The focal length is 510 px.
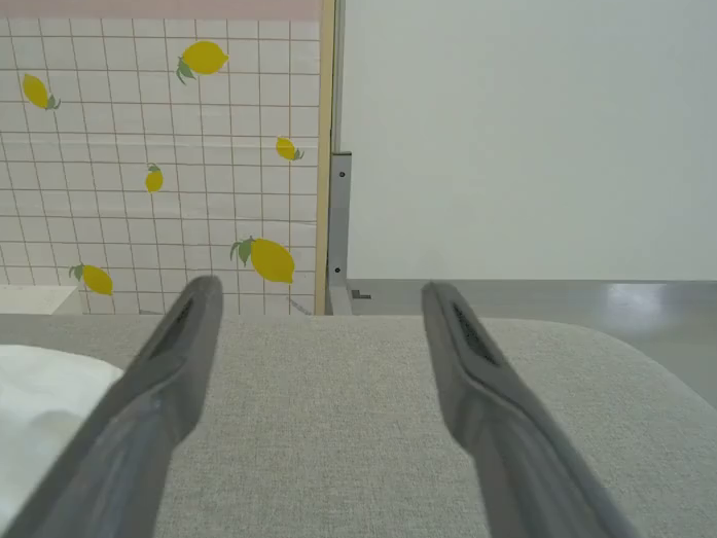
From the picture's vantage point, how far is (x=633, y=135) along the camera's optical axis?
109.7cm

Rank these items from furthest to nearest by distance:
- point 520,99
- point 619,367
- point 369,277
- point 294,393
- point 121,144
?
1. point 369,277
2. point 520,99
3. point 121,144
4. point 619,367
5. point 294,393

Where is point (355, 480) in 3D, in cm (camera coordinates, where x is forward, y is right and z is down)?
(27.9, -0.2, 11.4)

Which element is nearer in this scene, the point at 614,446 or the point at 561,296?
the point at 614,446

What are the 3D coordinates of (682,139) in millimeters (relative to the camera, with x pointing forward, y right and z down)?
(1113, 677, -273)

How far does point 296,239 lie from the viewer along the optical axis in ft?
3.055

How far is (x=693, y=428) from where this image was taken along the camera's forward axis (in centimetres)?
38.1

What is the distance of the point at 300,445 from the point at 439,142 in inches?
34.03

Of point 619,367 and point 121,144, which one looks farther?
point 121,144

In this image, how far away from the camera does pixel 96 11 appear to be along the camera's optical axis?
73.7 centimetres

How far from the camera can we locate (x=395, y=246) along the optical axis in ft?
3.753

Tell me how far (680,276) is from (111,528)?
4.673 ft

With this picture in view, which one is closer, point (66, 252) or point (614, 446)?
point (614, 446)

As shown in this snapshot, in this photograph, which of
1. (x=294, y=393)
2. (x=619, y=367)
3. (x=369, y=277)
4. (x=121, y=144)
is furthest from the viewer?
(x=369, y=277)

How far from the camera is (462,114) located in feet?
3.407

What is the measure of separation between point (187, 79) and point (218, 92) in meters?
0.054

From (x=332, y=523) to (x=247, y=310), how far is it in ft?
2.486

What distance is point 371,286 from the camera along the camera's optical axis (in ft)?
3.986

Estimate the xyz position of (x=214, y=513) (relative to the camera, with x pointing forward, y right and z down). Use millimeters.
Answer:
(251, -72, 122)

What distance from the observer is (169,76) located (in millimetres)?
790

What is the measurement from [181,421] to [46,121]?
3.002ft

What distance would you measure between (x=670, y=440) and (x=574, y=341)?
0.127 metres

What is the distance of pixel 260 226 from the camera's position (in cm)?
91.4
